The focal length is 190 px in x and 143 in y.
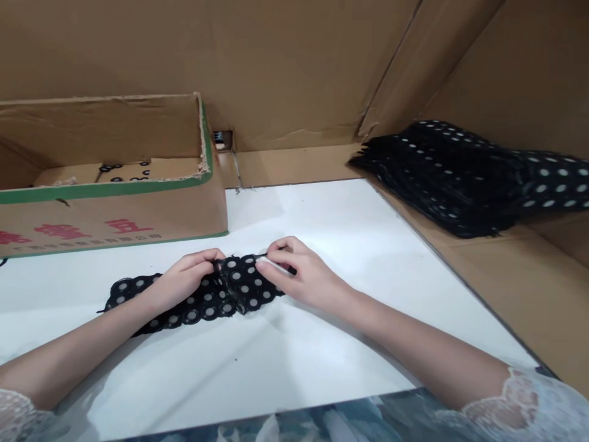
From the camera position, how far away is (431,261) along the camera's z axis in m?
0.326

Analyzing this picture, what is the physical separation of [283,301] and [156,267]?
0.197 meters

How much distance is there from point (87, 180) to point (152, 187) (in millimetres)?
368

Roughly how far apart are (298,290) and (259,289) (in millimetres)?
69

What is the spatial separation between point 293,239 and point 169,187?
15.8cm

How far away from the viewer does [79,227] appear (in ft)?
0.630

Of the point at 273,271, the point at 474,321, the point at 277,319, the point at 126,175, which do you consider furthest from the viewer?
the point at 126,175

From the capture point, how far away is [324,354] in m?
0.218

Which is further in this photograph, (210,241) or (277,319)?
(210,241)

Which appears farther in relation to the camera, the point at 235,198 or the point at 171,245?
the point at 235,198

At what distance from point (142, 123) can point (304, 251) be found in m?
0.435

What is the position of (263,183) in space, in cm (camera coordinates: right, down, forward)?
(-6.7, -10.7, 41.4)

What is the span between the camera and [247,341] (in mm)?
211

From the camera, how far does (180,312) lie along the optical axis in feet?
0.710

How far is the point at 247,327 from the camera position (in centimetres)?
22.2

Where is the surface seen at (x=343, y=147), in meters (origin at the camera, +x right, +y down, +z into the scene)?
(0.121, -0.251, 0.544)

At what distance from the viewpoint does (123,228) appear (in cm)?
21.5

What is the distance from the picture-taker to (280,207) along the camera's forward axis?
1.231 ft

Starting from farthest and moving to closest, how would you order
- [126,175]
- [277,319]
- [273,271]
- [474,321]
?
[126,175], [474,321], [277,319], [273,271]

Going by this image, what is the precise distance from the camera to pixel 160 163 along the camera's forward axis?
39.2 cm

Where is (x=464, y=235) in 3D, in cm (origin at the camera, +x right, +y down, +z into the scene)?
(25.4, 3.0, 35.2)

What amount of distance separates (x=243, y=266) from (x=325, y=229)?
16.9 centimetres

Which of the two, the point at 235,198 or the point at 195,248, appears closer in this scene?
the point at 195,248
